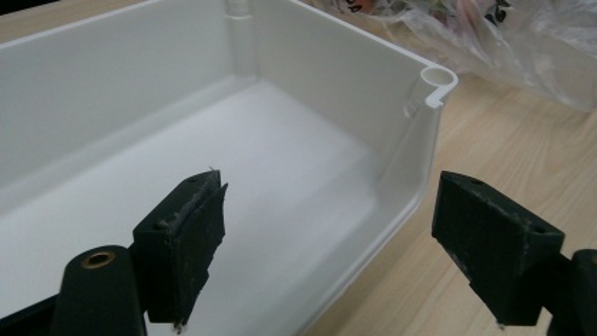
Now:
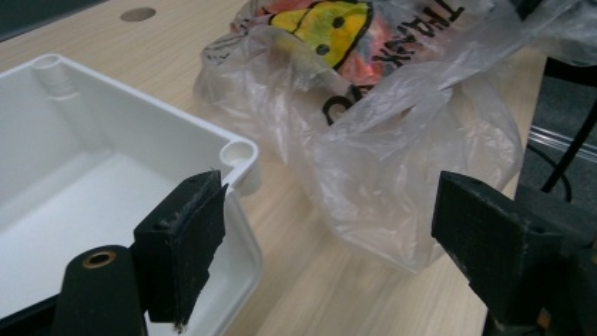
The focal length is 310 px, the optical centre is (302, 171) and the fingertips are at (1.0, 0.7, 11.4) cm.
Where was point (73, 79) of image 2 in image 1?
[252, 1]
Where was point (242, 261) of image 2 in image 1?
[407, 183]
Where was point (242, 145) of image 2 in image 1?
[441, 72]
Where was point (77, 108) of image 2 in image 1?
[245, 31]
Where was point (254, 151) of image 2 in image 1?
[454, 78]
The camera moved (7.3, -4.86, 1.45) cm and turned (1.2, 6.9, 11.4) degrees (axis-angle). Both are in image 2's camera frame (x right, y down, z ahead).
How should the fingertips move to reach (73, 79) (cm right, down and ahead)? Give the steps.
In image 1: (252, 1)
Lens distortion: small
Without the rotation = (252, 1) rotated by (-1.2, -6.9, -11.4) degrees = (181, 21)
Shift in x = 181 − 73 = 108 px
Pixels from centre = 181 − 302 = -121 px
Depth = (focal length × move right − pixels from centre × move ahead) ÷ shift = (310 × 7.3 − (-121) × 1.45) ÷ 108 = (2263 − (-175.45)) ÷ 108 = 2438.45 ÷ 108 = 22.6 cm
Right of the camera ≈ -16.9 cm
Down from the camera ≈ -6.8 cm
From the fingertips = (right, down, depth) − fingertips = (-16.9, -6.8, 22.6) − (1.0, 0.7, 11.4) = (-17.9, -7.5, 11.2) cm
If I closed now, would that point be between the fingertips? no
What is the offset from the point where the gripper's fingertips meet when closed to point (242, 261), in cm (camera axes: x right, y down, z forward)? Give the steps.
In image 1: (407, 183)
Lens distortion: small
Without the rotation = (407, 183) rotated by (-1.2, -6.9, -11.4) degrees = (368, 172)
Shift in x = 368 − 242 = 126 px
Pixels from centre = 368 − 302 = 66 px
Depth = (focal length × move right − pixels from centre × move ahead) ÷ shift = (310 × 7.3 − 66 × 1.45) ÷ 126 = (2263 − 95.7) ÷ 126 = 2167.3 ÷ 126 = 17.2 cm
Right of the camera = (x − centre x) × depth ÷ focal length = (242 − 302) × 17.2 ÷ 310 = -3.3 cm
Down from the camera = (y − centre y) × depth ÷ focal length = (261 − 171) × 17.2 ÷ 310 = 5.0 cm
From the fingertips = (right, down, depth) − fingertips = (-3.3, 5.0, 17.2) − (1.0, 0.7, 11.4) = (-4.3, 4.3, 5.8) cm
If I closed now, would that point be between the fingertips? no
